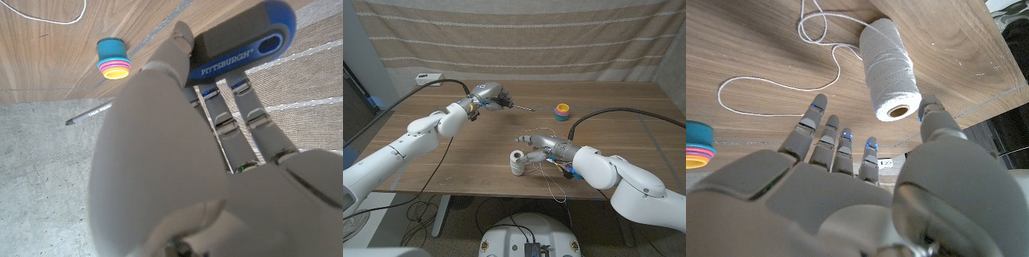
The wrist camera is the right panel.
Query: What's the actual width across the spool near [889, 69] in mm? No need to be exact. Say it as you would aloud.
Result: fifty-one millimetres
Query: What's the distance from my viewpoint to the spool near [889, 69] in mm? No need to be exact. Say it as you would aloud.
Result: one hundred sixty-one millimetres
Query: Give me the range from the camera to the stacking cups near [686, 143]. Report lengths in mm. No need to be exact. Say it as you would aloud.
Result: two hundred fifty-three millimetres
